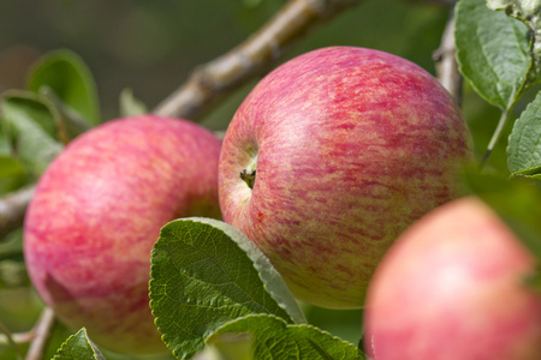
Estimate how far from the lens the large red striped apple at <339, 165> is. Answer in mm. It's 256 millimeters away.
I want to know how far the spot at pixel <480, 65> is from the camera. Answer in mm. Depth: 300 millimeters.
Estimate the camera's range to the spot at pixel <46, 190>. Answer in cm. 32.5 centimeters, roughly.
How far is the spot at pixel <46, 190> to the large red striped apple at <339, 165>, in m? It's about 0.115 meters.
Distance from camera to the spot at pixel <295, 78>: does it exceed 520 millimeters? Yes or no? No.
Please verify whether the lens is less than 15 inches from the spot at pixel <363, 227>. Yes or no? Yes.
